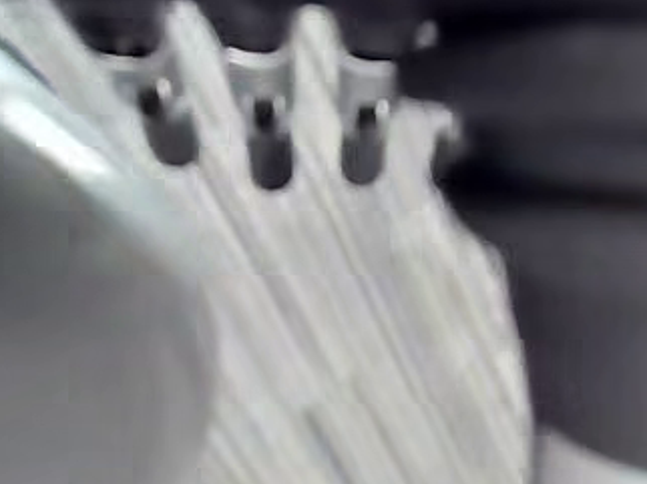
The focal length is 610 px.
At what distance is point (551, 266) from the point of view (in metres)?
0.067

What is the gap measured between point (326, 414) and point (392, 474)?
14.1cm

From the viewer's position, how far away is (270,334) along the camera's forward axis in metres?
0.671

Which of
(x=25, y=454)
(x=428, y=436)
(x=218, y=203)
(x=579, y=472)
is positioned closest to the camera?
(x=579, y=472)

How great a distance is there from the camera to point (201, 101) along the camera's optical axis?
61.2 cm

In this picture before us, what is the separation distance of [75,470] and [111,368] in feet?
0.078

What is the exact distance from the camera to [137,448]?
16.0cm

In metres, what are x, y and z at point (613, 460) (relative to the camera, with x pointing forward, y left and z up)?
(0.076, -0.037, -0.028)

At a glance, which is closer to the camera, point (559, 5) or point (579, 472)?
point (559, 5)

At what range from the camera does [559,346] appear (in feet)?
0.241

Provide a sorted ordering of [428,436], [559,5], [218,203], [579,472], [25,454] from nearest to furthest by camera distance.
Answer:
[559,5]
[579,472]
[25,454]
[218,203]
[428,436]

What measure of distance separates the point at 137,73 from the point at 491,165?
0.122 metres

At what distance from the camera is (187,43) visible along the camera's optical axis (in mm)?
600

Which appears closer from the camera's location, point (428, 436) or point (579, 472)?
point (579, 472)

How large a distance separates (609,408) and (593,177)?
30 millimetres

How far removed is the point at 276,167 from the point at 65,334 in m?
0.081

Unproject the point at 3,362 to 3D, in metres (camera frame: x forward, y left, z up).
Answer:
(0.115, 0.060, -0.023)

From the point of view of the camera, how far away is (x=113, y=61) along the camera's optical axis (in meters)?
0.160

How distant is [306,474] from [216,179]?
36.6 cm

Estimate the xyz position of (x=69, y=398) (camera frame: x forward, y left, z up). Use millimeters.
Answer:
(131, 55, -34)

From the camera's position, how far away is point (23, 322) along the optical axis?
12.0 cm

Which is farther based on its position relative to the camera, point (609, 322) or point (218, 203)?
point (218, 203)

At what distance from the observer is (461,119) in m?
0.072
